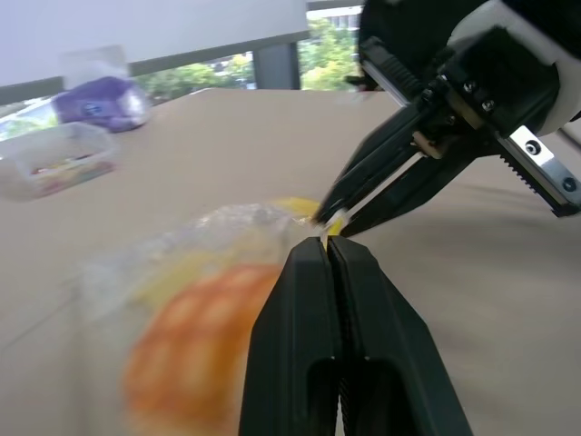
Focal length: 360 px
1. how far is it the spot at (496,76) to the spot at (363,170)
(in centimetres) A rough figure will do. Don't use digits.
Six centimetres
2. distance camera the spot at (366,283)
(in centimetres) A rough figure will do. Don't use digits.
Seven centimetres
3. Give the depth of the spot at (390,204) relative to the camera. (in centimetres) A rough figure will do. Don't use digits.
Sixteen centimetres
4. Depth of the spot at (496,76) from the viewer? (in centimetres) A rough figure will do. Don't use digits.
Thirteen centimetres
